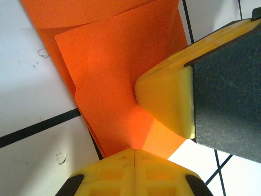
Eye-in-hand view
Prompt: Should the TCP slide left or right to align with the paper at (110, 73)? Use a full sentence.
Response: With the gripper as reference, the paper at (110, 73) sits to the left.

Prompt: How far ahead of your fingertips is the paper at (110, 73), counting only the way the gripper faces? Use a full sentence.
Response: Along where the gripper points, the separation between its tips and the paper at (110, 73) is 15 millimeters.

